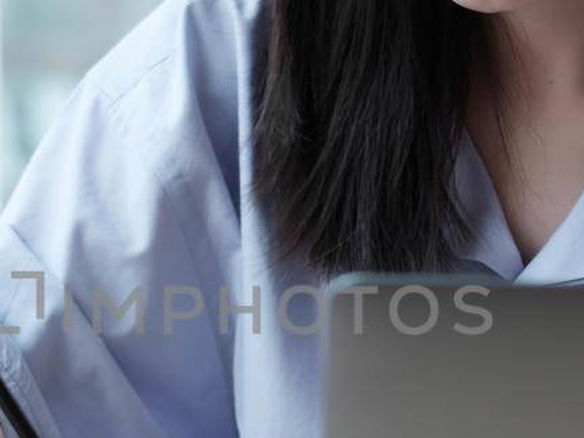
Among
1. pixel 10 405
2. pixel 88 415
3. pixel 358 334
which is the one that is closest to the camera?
pixel 358 334

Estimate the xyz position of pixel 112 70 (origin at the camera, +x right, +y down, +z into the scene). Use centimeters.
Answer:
(-13, -11, 125)

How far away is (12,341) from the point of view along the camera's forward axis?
3.71 feet

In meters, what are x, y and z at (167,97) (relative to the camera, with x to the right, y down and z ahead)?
(-0.09, -0.09, 1.22)

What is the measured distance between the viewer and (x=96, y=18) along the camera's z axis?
7.34 feet

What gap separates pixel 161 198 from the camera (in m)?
1.20

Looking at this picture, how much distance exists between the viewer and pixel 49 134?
4.07ft

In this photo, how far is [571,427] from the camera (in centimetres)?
58

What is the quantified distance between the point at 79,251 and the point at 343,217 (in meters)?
0.19

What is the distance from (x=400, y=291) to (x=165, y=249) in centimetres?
65

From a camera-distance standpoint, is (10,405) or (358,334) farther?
(10,405)

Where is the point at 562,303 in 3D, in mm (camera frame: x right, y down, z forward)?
(91, 29, 578)

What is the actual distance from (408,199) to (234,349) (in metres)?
0.18

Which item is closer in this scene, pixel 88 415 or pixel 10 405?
pixel 10 405

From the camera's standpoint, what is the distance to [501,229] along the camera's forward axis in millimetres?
1201

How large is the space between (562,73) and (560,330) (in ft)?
2.29

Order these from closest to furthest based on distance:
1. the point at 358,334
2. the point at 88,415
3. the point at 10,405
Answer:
1. the point at 358,334
2. the point at 10,405
3. the point at 88,415

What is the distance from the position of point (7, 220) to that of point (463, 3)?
0.35m

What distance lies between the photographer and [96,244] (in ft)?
3.89

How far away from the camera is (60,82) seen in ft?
7.45

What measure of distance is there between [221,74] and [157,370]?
0.73 ft

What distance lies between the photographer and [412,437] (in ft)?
1.90
